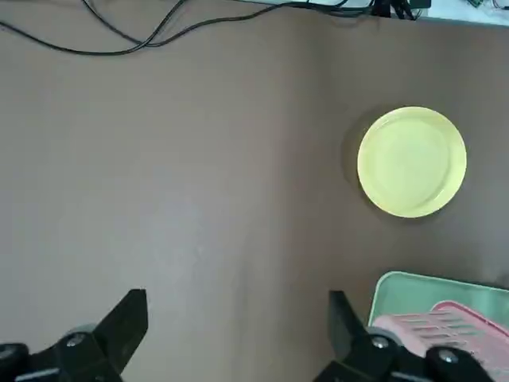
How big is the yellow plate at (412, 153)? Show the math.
Physical span ~ 18.5 cm
Edge pixels: (391, 213), (432, 111)
Apparent span = sqrt((432 - 391)**2 + (213 - 111)**2) = 110 px
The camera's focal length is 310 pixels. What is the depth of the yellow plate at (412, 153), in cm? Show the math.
Depth = focal length * physical span / apparent span = 310 * 18.5 / 110 = 52.1 cm
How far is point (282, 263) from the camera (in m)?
0.542
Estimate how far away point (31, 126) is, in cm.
52.2
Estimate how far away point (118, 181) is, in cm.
52.9
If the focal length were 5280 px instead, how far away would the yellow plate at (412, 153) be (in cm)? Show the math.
Depth = focal length * physical span / apparent span = 5280 * 18.5 / 110 = 888.0 cm
